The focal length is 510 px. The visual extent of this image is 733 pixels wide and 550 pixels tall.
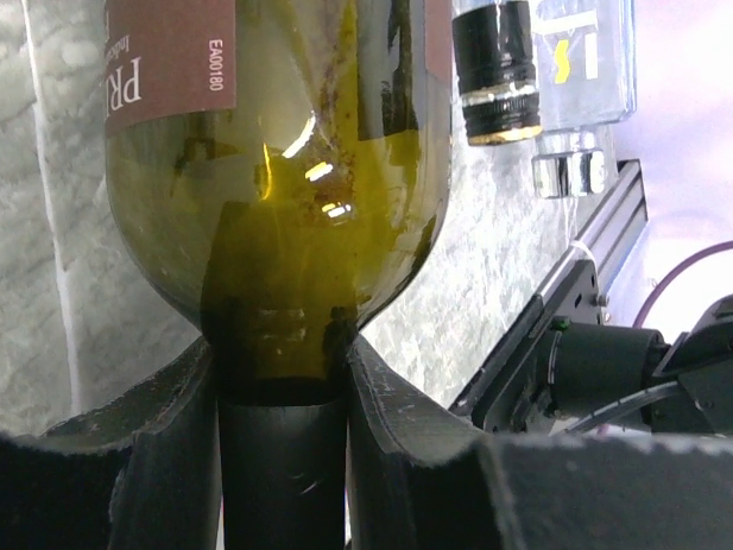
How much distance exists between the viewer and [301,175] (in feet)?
0.269

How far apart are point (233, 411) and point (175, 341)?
0.213ft

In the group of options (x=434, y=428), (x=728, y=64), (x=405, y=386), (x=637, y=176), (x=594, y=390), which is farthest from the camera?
(x=637, y=176)

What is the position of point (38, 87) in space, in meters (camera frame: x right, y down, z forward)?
(-0.084, -0.048, 0.122)

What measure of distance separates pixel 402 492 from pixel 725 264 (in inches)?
24.18

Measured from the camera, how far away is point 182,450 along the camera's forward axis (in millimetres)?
82

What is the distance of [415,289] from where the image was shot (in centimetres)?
25.2

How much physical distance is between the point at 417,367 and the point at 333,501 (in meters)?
0.156

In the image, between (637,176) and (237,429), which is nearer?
(237,429)

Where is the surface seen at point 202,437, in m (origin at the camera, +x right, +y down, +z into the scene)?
(-0.032, 0.032, 0.097)

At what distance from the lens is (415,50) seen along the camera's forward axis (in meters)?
0.092

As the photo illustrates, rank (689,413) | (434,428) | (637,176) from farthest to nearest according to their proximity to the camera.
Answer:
(637,176)
(689,413)
(434,428)

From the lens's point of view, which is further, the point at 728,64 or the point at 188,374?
the point at 728,64

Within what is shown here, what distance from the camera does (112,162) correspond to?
0.294ft

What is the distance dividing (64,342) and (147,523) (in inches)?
3.27

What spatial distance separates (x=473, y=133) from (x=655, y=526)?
19.3cm

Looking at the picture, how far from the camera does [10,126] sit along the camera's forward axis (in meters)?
0.117

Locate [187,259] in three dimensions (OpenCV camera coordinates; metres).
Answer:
(-0.032, -0.003, 0.087)

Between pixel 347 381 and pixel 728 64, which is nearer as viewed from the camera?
pixel 347 381

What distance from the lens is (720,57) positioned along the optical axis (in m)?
0.472

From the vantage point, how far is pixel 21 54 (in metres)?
0.119

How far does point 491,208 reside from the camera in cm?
31.0

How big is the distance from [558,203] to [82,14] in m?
0.340
